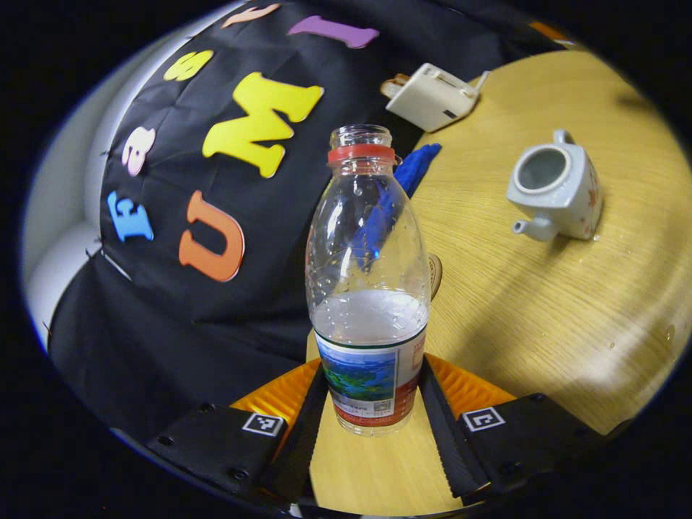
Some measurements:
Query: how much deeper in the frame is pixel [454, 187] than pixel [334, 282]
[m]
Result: About 0.210 m further away.
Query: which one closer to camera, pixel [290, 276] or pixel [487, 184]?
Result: Going with pixel [487, 184].
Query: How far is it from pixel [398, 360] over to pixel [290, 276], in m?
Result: 0.616 m
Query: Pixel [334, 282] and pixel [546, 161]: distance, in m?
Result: Close to 0.149 m.
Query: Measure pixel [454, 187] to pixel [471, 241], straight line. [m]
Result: I get 0.137 m.
